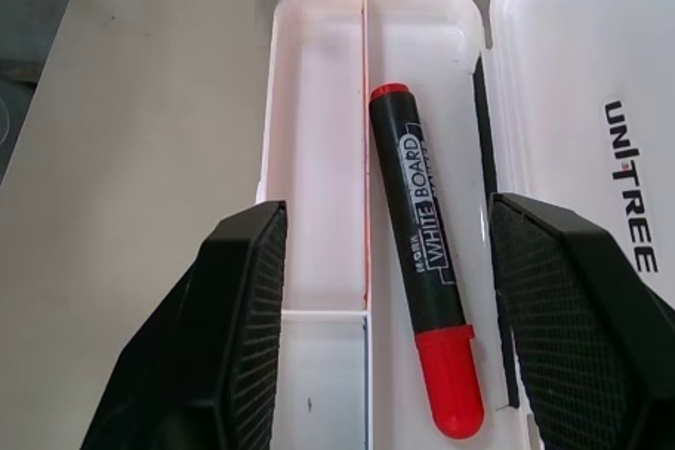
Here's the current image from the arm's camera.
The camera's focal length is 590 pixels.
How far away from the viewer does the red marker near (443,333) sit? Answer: 7 inches
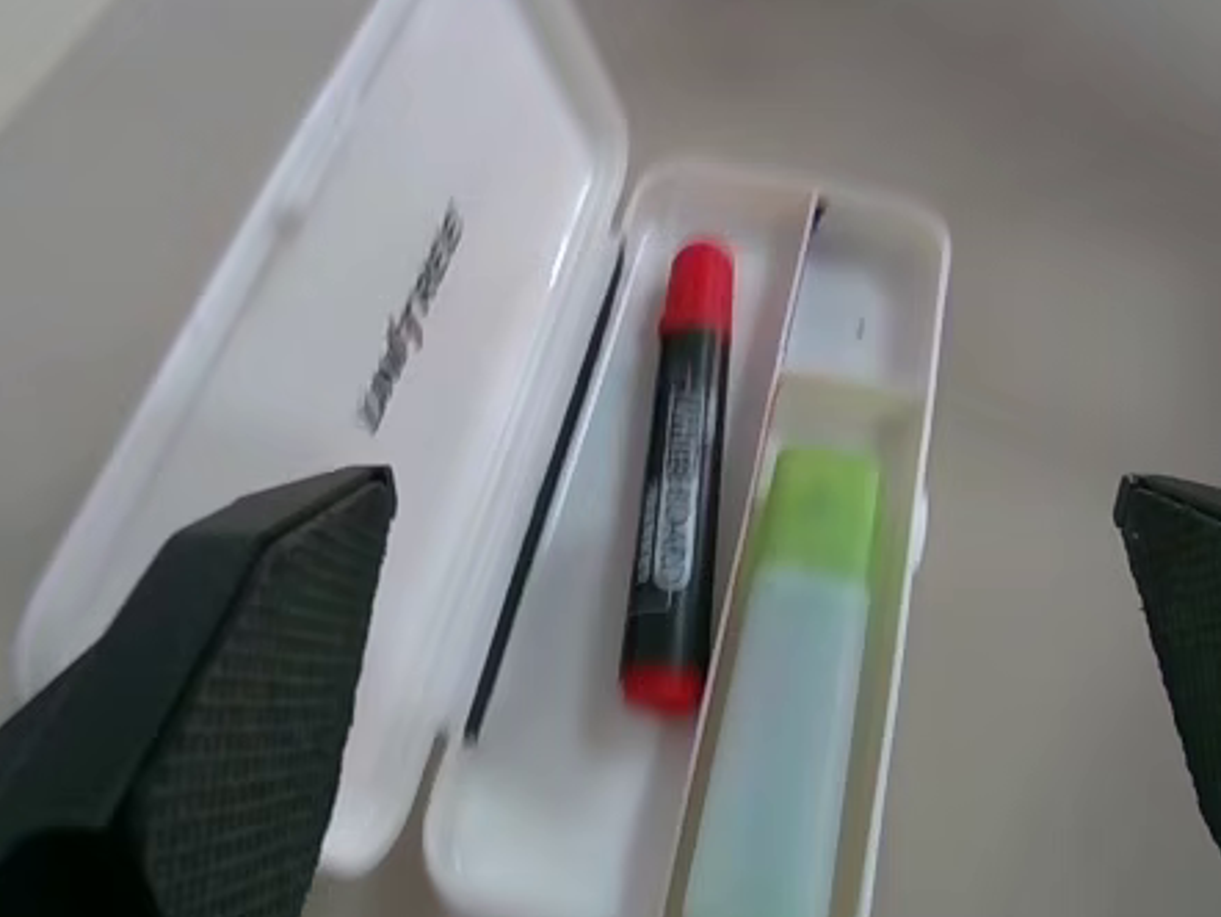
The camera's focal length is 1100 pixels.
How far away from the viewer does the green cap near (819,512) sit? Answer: 9 inches
